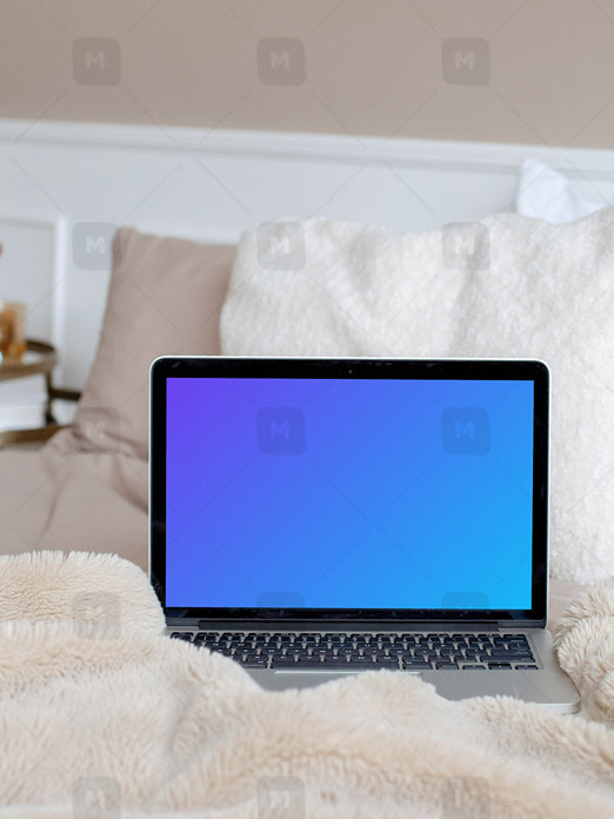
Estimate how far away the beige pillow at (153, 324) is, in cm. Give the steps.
Edges: (179, 239), (131, 455)
True span ≈ 27.7 cm
Span in the image = √((179 - 131)² + (455 - 239)²) = 221 px
Focal length ≈ 1110 px
Distance = focal length · true span / span in the image = 1110 · 27.7 / 221 = 139.1 cm
